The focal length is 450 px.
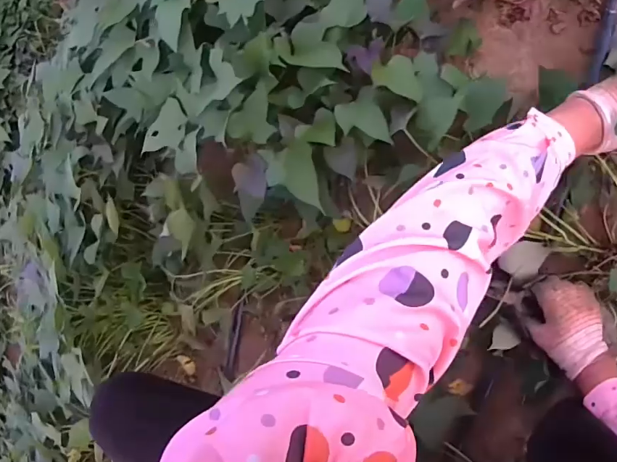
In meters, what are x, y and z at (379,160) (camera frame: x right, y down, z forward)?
(0.099, -0.100, 0.622)

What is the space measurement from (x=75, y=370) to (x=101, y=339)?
0.094 metres

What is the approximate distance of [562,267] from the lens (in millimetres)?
519

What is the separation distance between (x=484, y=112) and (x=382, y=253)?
24.8 cm

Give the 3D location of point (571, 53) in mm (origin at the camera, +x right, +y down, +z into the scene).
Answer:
(372, -261, 527)

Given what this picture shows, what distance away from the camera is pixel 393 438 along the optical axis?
0.615 feet

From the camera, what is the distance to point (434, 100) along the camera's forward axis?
1.526 ft

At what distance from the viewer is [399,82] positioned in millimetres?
489

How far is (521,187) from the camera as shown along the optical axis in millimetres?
306

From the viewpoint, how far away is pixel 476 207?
295mm

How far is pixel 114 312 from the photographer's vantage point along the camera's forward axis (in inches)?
32.39

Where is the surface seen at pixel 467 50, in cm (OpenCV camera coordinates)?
(21.4, -25.2, 55.4)

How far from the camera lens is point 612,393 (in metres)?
0.396

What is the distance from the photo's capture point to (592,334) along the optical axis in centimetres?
46.3
